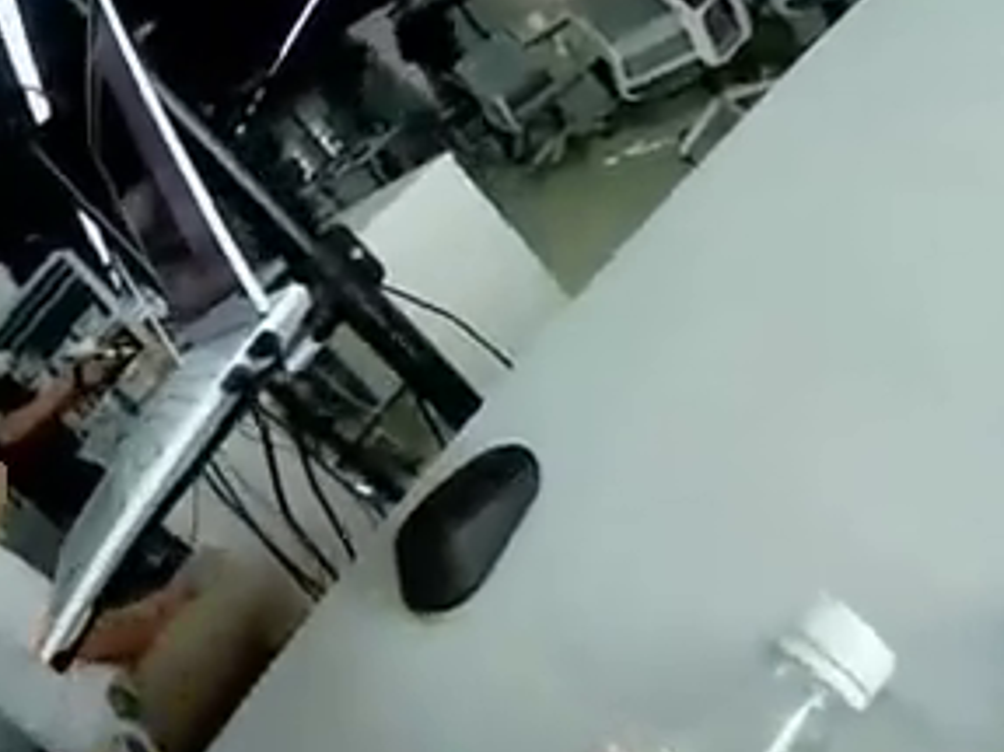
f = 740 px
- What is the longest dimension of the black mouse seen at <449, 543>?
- 3.7 inches.
